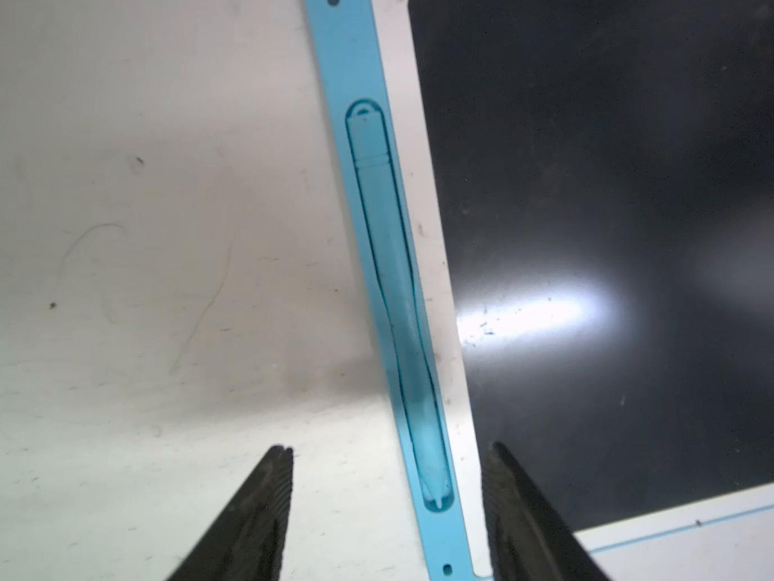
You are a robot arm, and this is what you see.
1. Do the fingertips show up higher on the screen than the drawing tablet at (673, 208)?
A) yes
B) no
B
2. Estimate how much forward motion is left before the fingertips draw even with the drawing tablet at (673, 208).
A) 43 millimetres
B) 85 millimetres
A
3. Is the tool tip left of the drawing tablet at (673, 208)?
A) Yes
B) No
A
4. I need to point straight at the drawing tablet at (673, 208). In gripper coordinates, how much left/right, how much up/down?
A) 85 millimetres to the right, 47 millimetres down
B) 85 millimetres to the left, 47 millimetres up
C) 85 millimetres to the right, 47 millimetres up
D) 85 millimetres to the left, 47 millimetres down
C
